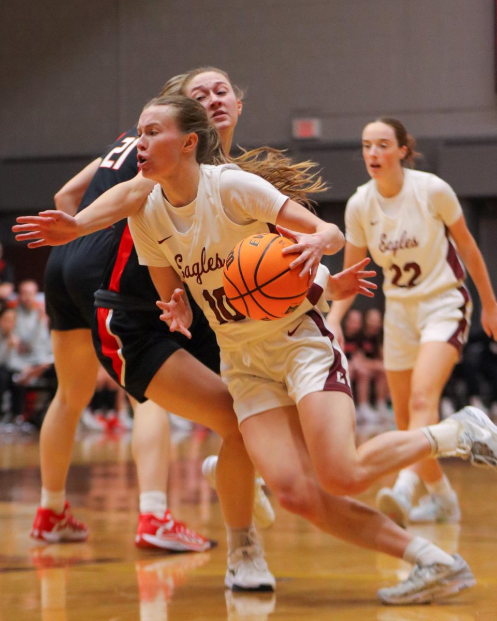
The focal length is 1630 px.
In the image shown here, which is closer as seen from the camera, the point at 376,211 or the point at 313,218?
the point at 313,218

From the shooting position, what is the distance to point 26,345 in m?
17.6

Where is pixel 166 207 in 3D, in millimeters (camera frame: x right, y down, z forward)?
(-264, -331, 5255)

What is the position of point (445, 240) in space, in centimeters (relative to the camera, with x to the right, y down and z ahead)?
(98, -35, 815)

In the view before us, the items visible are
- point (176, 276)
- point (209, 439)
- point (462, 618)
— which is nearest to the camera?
point (462, 618)

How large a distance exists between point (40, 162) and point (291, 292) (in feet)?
63.2

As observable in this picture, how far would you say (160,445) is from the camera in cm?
686

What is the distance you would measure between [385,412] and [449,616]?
14022mm

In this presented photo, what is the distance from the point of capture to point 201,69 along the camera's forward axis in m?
6.01

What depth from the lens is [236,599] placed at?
5.16m

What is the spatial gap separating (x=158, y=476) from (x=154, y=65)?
16780mm

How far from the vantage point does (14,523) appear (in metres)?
7.70

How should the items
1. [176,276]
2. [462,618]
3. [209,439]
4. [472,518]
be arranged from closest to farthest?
[462,618] < [176,276] < [472,518] < [209,439]

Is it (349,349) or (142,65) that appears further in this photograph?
(142,65)

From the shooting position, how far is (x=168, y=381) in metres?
5.60

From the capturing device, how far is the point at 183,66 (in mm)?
22811

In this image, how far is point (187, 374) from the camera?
18.4ft

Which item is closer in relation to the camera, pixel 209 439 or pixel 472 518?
pixel 472 518

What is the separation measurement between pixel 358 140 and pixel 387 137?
1337cm

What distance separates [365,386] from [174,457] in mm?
6414

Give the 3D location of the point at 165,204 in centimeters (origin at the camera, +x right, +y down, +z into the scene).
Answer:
(-27, -34, 527)

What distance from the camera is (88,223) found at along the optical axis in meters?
5.05

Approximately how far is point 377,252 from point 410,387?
0.71m
